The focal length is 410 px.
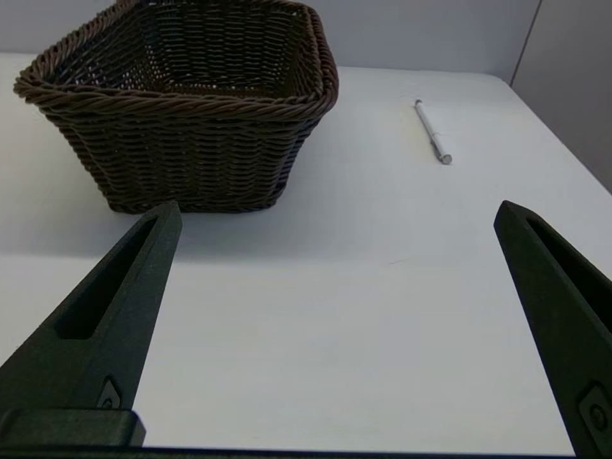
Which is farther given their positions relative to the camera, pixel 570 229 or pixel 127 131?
pixel 570 229

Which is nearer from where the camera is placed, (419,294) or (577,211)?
(419,294)

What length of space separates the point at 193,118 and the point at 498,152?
1.077 ft

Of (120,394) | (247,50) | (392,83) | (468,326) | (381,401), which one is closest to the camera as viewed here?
(120,394)

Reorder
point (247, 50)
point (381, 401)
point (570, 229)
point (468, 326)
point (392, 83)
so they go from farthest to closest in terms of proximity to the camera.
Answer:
point (392, 83)
point (247, 50)
point (570, 229)
point (468, 326)
point (381, 401)

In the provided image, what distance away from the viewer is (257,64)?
0.491 meters

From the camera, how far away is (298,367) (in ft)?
0.738

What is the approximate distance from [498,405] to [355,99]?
16.26 inches

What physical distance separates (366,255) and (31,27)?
23.65 inches

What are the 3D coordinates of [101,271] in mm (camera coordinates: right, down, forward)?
(-46, 9, 90)

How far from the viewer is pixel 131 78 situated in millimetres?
386

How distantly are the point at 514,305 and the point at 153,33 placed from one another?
0.435m

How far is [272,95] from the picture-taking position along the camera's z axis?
487 millimetres

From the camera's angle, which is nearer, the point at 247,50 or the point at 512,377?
the point at 512,377

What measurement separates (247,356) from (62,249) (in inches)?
6.54

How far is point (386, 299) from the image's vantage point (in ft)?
0.878

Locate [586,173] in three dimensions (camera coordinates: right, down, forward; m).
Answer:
(0.278, -0.055, 0.410)

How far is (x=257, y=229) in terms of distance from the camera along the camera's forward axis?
0.320 m

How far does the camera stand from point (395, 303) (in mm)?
265

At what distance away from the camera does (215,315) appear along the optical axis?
25.1cm

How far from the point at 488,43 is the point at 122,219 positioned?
545 millimetres

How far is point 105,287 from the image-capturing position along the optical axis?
0.091 metres

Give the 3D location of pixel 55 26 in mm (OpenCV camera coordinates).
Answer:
(-356, -289, 577)
